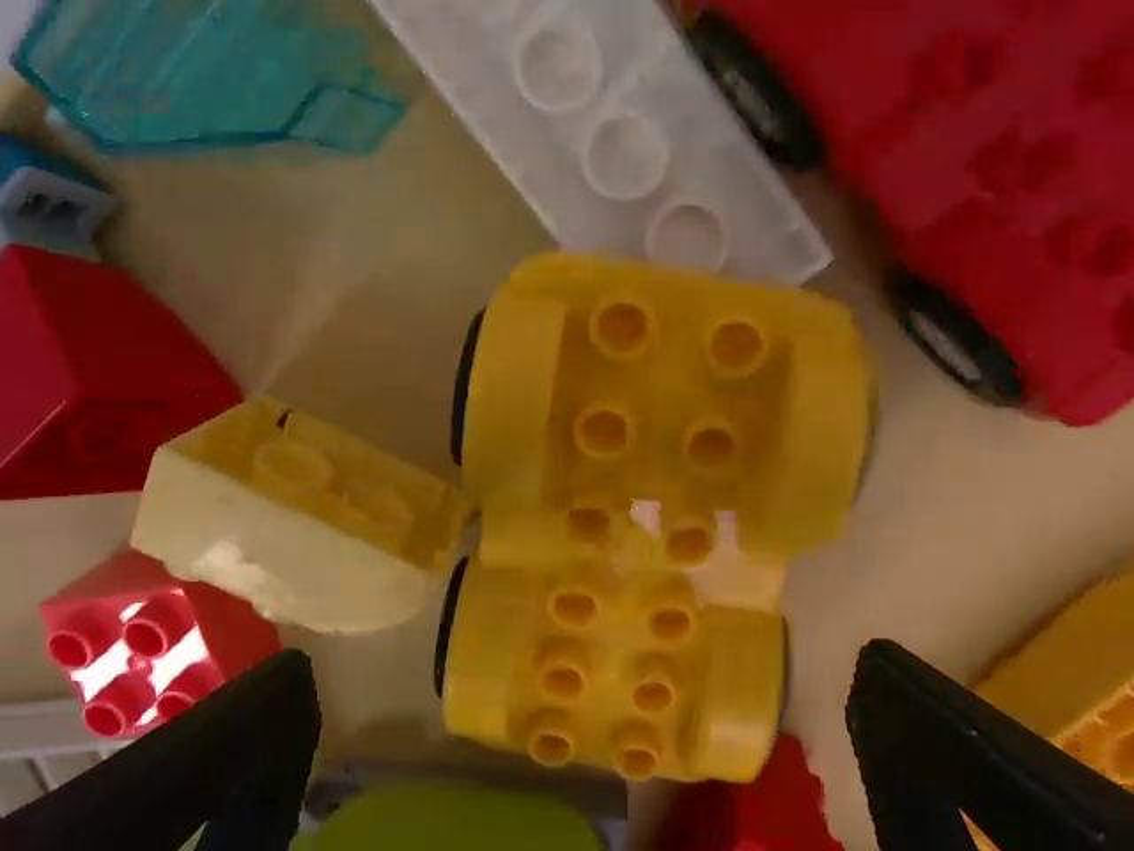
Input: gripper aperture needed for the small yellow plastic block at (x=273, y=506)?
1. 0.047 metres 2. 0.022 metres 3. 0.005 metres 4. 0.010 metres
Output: 1
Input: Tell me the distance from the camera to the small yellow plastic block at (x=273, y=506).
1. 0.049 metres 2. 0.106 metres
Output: 2
